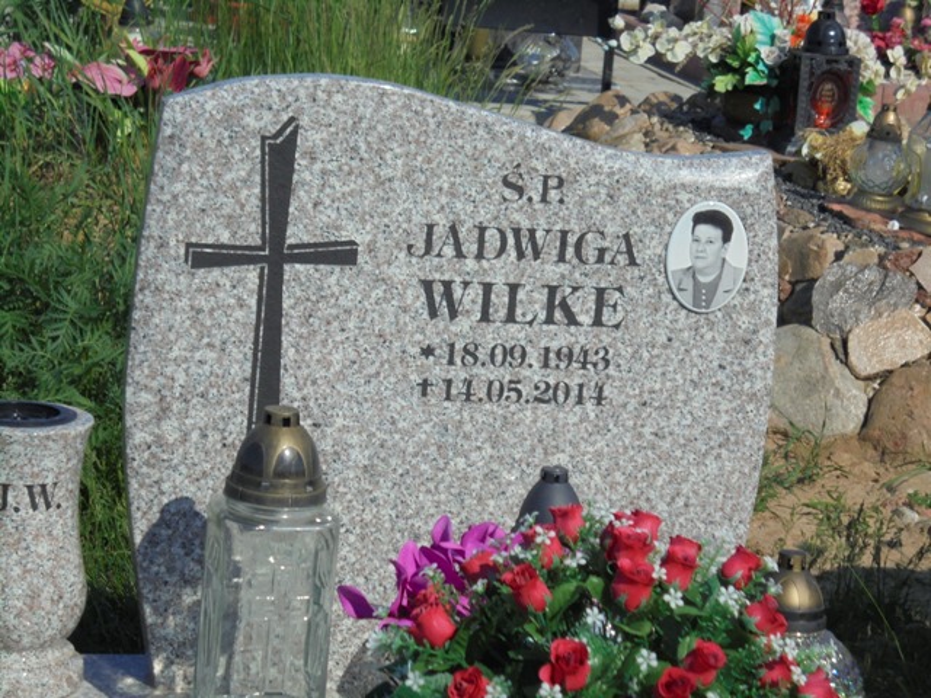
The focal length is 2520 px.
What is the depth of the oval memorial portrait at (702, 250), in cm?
269.0
